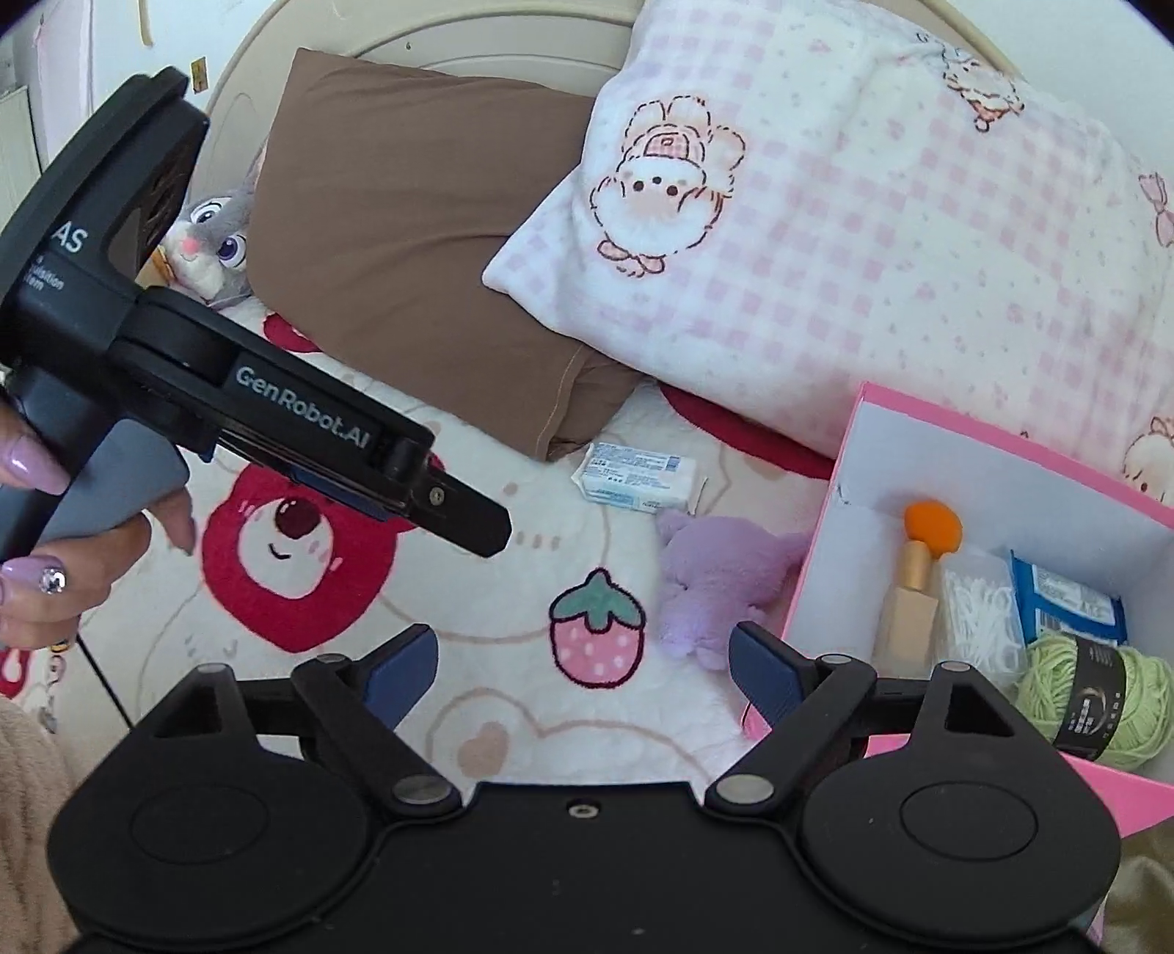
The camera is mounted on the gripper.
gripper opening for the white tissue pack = 4.5 cm
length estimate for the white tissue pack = 9.0 cm
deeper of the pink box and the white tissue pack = the white tissue pack
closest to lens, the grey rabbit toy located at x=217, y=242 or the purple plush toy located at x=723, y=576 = the purple plush toy
